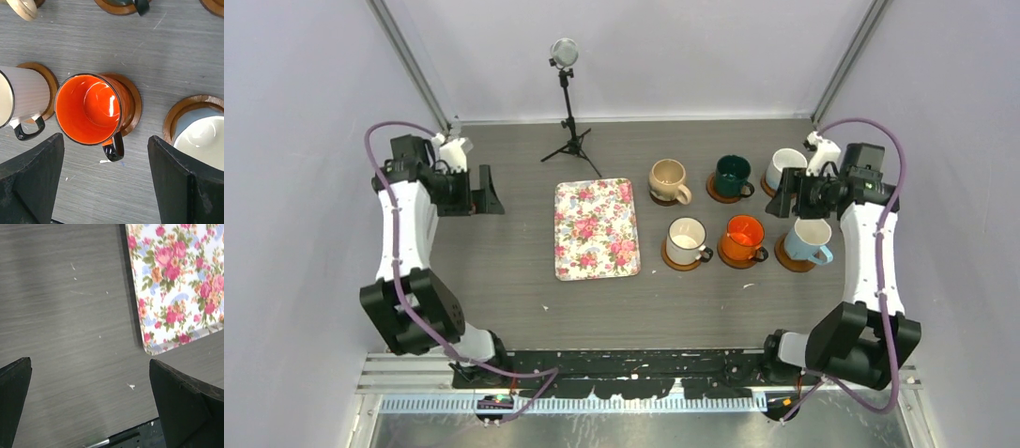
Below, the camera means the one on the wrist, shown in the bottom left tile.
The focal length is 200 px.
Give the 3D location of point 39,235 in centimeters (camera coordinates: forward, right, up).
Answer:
(26.1, -9.7, 13.5)

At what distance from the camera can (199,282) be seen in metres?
0.385

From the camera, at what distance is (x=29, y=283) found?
0.893 feet

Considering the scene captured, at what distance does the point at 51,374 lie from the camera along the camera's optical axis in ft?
1.062

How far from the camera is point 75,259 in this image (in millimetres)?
289

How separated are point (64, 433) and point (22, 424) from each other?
0.264 ft

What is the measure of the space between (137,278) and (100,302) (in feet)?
0.235

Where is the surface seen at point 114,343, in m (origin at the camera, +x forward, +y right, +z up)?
(0.356, 0.004, -0.014)

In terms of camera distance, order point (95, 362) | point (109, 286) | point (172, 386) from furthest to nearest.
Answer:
point (95, 362)
point (109, 286)
point (172, 386)

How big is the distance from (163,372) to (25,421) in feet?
0.978

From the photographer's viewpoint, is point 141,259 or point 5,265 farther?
point 141,259

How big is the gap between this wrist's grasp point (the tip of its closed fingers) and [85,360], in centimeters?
19.6

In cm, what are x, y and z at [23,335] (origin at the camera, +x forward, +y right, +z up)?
(28.8, -13.2, 0.0)

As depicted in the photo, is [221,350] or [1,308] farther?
[221,350]

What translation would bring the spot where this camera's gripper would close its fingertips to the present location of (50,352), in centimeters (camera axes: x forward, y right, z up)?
(16.3, -8.1, -0.8)

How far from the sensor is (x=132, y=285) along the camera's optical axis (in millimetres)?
337

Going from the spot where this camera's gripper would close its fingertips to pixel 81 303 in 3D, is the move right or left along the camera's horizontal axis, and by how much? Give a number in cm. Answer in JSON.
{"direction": "left", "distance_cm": 3.0}

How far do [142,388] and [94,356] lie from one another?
0.131 meters

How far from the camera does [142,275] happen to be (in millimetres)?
335

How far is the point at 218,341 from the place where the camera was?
17.93 inches

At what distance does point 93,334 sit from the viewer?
33.4cm

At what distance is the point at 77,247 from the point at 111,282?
73 millimetres

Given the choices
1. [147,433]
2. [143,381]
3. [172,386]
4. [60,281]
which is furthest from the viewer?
[147,433]

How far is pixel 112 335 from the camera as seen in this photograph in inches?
13.72

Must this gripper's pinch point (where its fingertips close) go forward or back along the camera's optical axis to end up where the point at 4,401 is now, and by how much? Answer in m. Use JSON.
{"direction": "back", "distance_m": 0.048}

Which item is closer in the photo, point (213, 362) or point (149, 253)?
point (149, 253)

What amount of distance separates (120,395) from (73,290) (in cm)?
22.0
